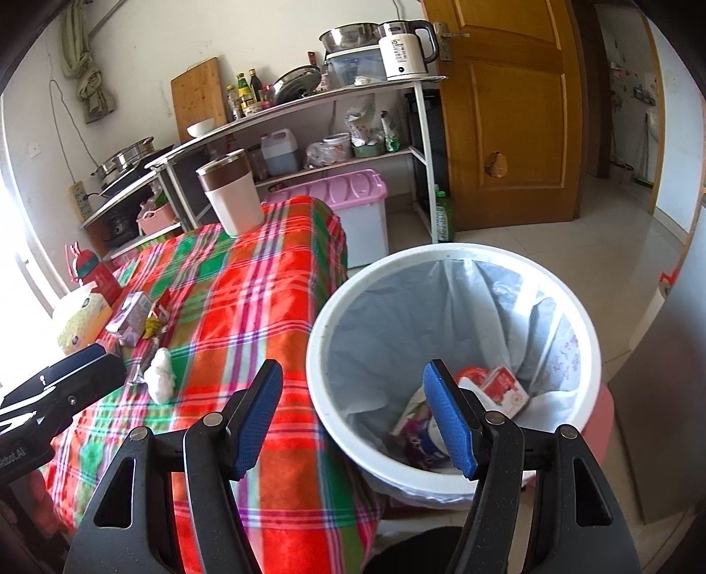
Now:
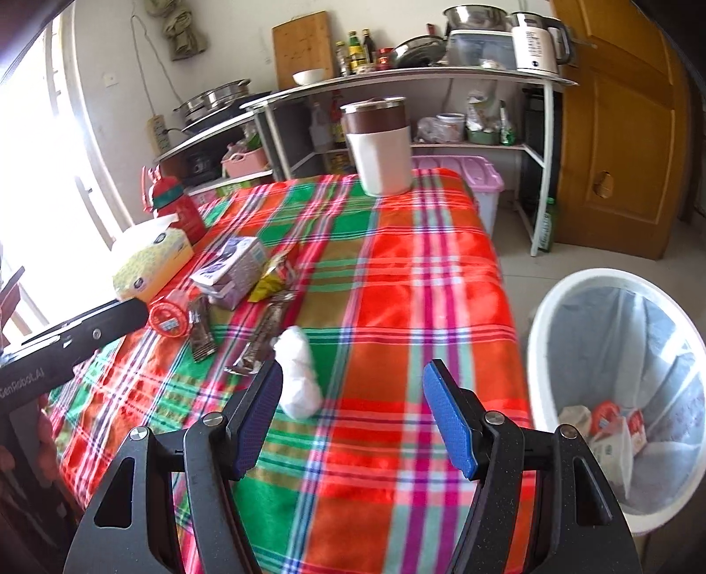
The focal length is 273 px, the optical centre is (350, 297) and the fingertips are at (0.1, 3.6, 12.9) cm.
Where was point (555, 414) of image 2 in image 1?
[334, 382]
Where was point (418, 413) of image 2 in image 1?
[227, 390]
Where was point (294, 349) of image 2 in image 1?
[159, 361]
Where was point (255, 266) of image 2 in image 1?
[145, 313]
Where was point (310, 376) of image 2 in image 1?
[168, 378]
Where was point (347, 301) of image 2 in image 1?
[197, 325]
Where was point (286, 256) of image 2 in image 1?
[158, 302]
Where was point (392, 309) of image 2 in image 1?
[221, 324]
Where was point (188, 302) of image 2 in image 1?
[109, 348]
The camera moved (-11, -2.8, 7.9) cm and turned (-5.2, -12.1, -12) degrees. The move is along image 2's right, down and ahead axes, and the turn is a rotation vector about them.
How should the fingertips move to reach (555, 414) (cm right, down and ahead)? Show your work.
Same point in image 1: (334, 382)
Lens distortion: too large to triangulate
Depth by eye ≈ 11.5 cm
Right of the camera ≈ 12.1 cm
Down from the camera ≈ 6.9 cm
From the fingertips = (right, down, depth) - fingertips = (12.1, 6.9, 11.5) - (0.1, 3.6, 12.9) = (12.0, 3.3, -1.4) cm
Is that point where the fingertips would close? no
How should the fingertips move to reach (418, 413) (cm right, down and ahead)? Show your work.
Same point in image 1: (227, 390)
Lens distortion: too large to triangulate
Depth by eye ≈ 14.6 cm
Right of the camera ≈ 4.0 cm
Down from the camera ≈ 6.8 cm
From the fingertips = (right, down, depth) - fingertips = (4.0, 6.8, 14.6) - (0.1, 3.6, 12.9) = (3.9, 3.2, 1.7) cm
Is that point where the fingertips would close? no
